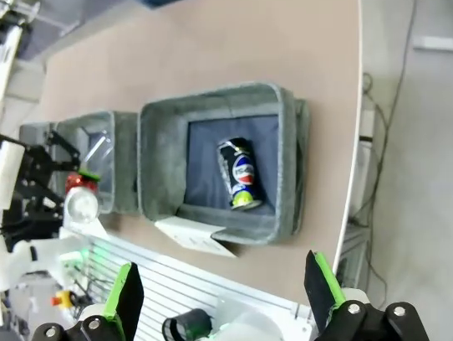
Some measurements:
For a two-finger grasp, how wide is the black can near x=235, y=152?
5.5 cm
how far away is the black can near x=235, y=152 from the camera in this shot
48.2 cm
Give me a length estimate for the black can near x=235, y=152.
11.6 cm
